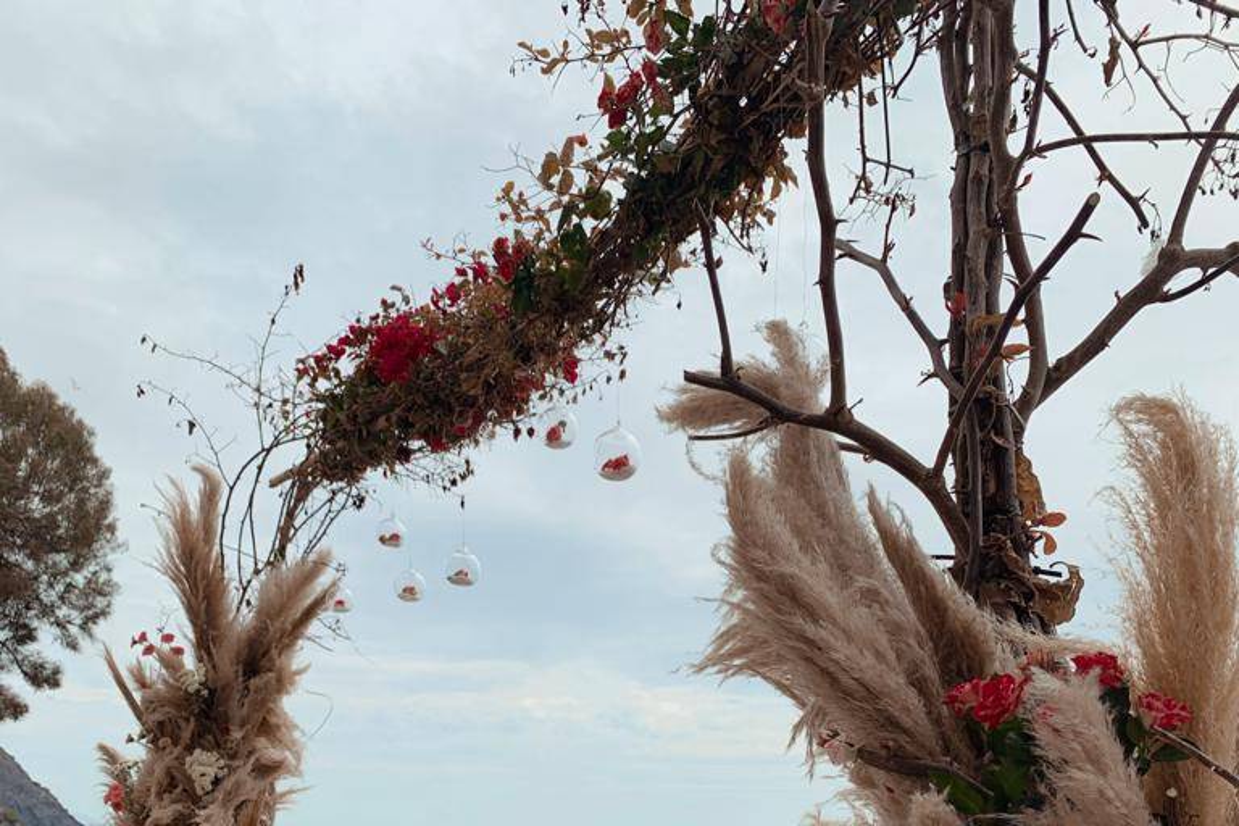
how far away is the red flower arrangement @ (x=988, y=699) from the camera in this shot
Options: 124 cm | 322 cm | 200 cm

200 cm

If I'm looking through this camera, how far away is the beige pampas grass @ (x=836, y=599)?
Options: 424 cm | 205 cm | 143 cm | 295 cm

205 cm

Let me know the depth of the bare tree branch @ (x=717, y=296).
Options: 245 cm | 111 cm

245 cm

